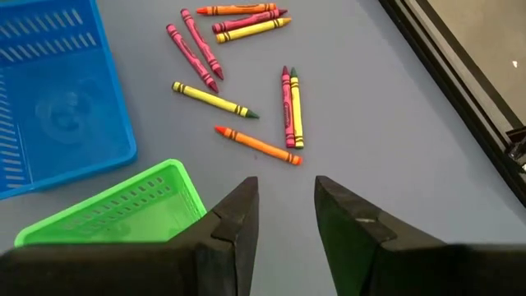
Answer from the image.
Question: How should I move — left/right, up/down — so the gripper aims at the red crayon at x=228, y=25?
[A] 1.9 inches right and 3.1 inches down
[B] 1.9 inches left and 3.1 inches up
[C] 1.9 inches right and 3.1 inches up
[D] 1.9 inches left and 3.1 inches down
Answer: [B]

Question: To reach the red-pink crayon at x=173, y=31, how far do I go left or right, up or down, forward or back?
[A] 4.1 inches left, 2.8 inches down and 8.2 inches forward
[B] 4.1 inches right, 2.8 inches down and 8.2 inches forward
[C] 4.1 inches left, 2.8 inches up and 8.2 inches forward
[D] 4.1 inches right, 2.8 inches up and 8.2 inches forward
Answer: [C]

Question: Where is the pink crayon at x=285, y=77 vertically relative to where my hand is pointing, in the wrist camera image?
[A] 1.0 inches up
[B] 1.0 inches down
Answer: [A]

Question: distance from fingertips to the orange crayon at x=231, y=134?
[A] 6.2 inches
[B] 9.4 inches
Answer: [A]

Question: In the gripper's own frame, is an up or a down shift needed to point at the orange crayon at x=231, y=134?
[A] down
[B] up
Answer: [A]

